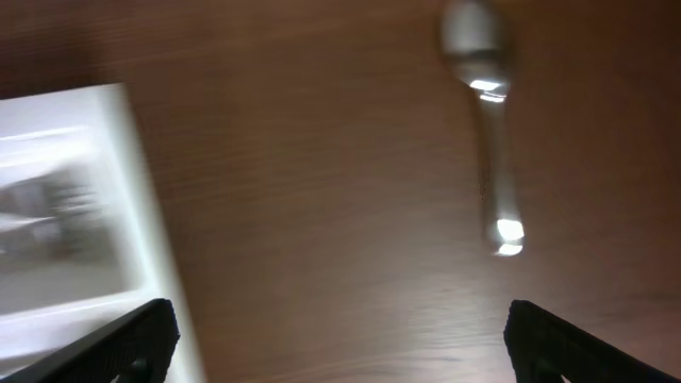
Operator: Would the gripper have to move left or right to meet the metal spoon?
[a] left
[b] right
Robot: b
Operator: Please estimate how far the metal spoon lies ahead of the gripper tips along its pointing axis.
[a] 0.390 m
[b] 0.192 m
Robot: b
